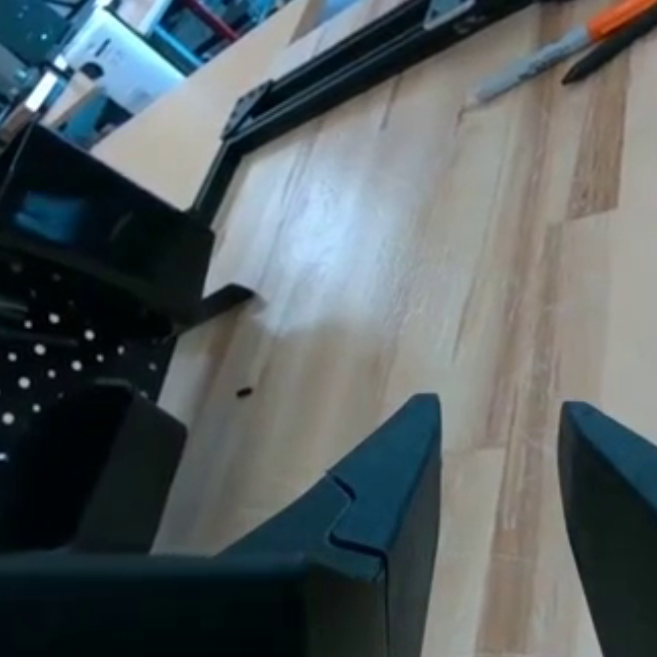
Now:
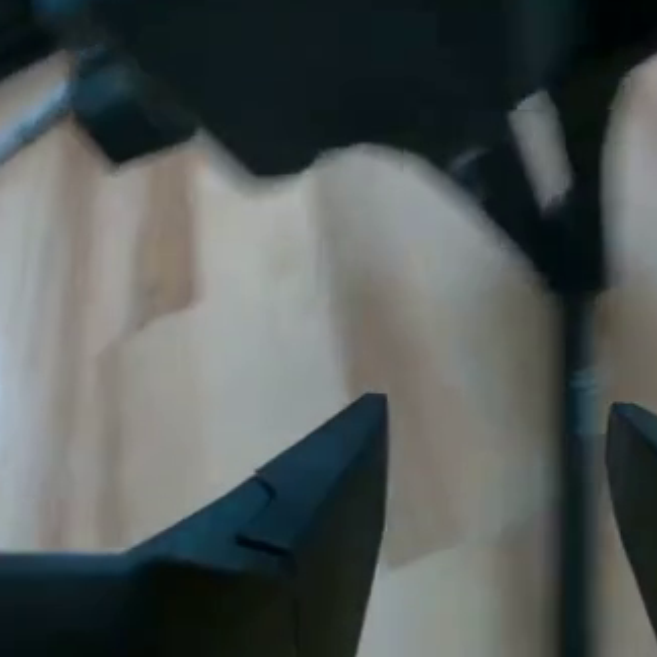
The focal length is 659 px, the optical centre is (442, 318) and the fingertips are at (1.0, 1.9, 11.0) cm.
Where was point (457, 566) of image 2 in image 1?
out of view
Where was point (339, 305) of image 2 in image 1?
out of view
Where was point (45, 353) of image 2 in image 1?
[511, 226]
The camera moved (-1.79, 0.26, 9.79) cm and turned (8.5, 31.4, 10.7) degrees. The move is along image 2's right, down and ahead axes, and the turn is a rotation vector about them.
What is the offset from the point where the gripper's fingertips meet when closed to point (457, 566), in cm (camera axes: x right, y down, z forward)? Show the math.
Match in image 1: out of view, so can't triangulate
Estimated depth: about 15.5 cm
Right of the camera = (x - centre x) * depth / focal length = (457 - 442) * 15.5 / 659 = 0.4 cm
Down from the camera = (y - centre y) * depth / focal length = (566 - 318) * 15.5 / 659 = 5.8 cm
From the fingertips = (right, down, depth) - fingertips = (0.4, 5.8, 15.5) - (1.0, 1.9, 11.0) = (-0.6, 3.9, 4.5) cm
Between the fingers? no
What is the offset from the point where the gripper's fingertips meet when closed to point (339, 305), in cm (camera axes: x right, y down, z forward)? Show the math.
Match in image 1: out of view, so can't triangulate
Estimated depth: about 20.8 cm
Right of the camera = (x - centre x) * depth / focal length = (339 - 442) * 20.8 / 659 = -3.3 cm
Down from the camera = (y - centre y) * depth / focal length = (305 - 318) * 20.8 / 659 = -0.4 cm
From the fingertips = (right, down, depth) - fingertips = (-3.3, -0.4, 20.8) - (1.0, 1.9, 11.0) = (-4.3, -2.3, 9.8) cm
Between the fingers? no
